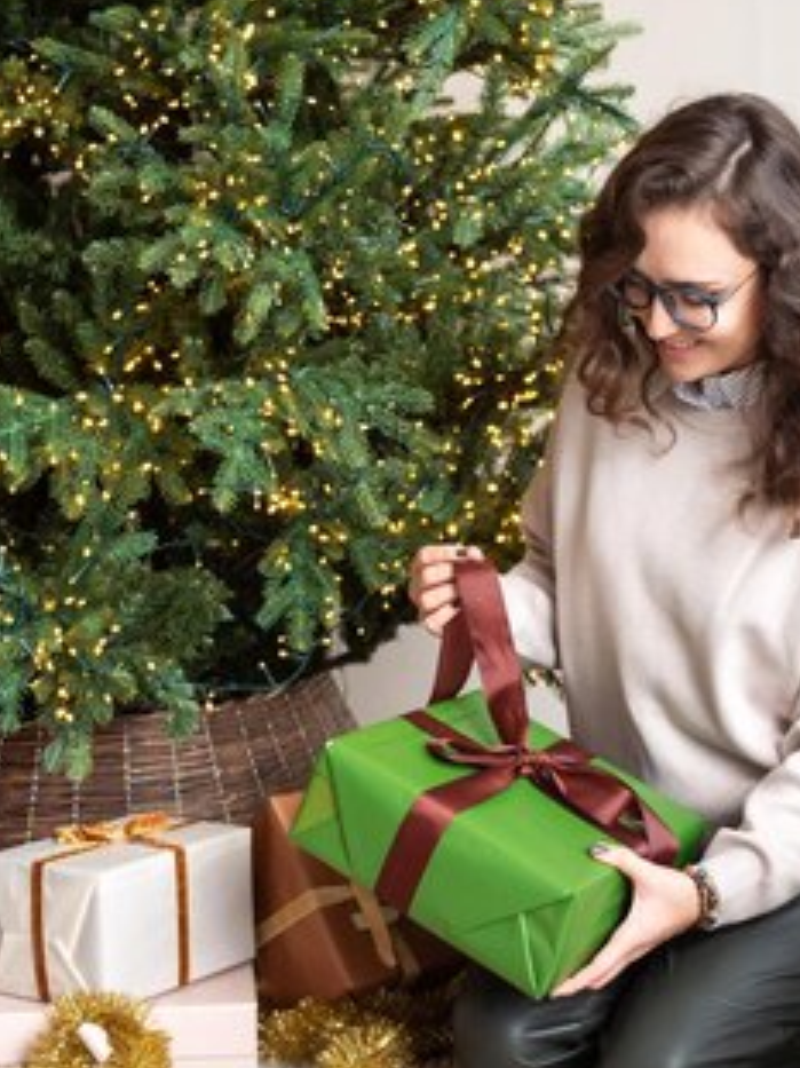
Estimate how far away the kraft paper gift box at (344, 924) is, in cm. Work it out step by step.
Edge pixels: (290, 790), (290, 1005)
True size ≈ 23.8 cm
Size in pixels = 1005 − 790 = 215 px
Focal length ≈ 1820 px
Distance = focal length × true size / size in pixels = 1820 × 23.8 / 215 = 201.5 cm
